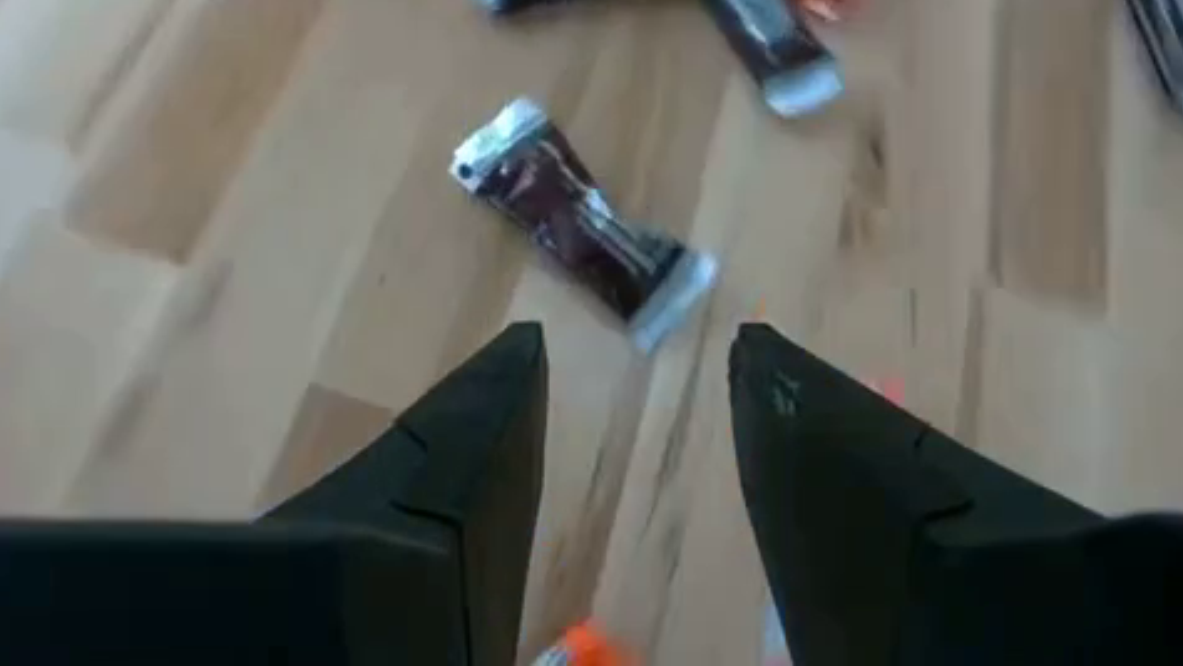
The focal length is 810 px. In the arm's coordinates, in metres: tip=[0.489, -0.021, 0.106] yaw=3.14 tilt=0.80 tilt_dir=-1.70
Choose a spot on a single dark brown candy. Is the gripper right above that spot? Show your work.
Single dark brown candy: pixel (580, 224)
Spot straight below the gripper: (557, 481)
Gap right in the image ≈ 0.005 m
Gap up in the image ≈ 0.067 m
Image right, in the arm's axes = (cos(yaw), sin(yaw)) = (cos(3.14), sin(3.14)) = (-1.000, 0.002)
Image up, in the arm's axes = (-sin(yaw), cos(yaw)) = (-0.002, -1.000)
Move = gap right × image right + gap up × image up = 0.005 × (-1.000, 0.002) + 0.067 × (-0.002, -1.000) = (-0.005, -0.067) m
New position = tip + move = (0.489, -0.021) + (-0.005, -0.067) = (0.484, -0.088) m
Length of the move = √((-0.005)² + (-0.067)²) = 0.067 m
Lined up (within 0.02 m)? 0.067 ≥ 0.02, so no
